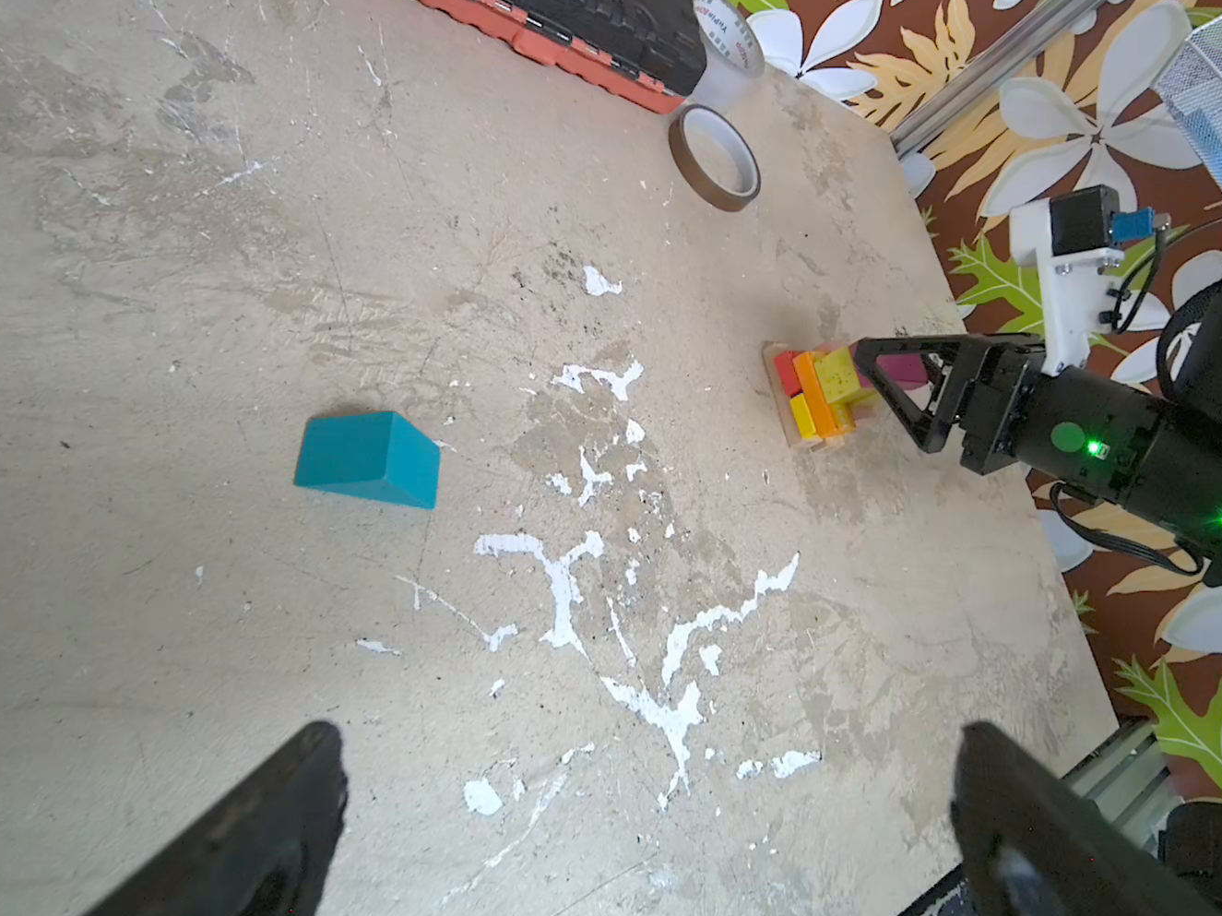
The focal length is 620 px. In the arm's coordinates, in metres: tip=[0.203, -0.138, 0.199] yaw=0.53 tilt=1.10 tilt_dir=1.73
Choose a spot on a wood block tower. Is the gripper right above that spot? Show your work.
Wood block tower: pixel (822, 398)
Going straight down, the gripper lands at: (337, 784)
Gap right in the picture ≈ 0.256 m
Gap up in the picture ≈ 0.220 m
Picture right, in the arm's axes = (cos(yaw), sin(yaw)) = (cos(0.53), sin(0.53)) = (0.863, 0.506)
Picture up, in the arm's axes = (-sin(yaw), cos(yaw)) = (-0.506, 0.863)
Move = gap right × picture right + gap up × picture up = 0.256 × (0.863, 0.506) + 0.220 × (-0.506, 0.863) = (0.110, 0.319) m
New position = tip + move = (0.203, -0.138) + (0.110, 0.319) = (0.313, 0.181) m
Length of the move = √(0.110² + 0.319²) = 0.337 m
Lined up (within 0.02 m)? 0.337 ≥ 0.02, so no
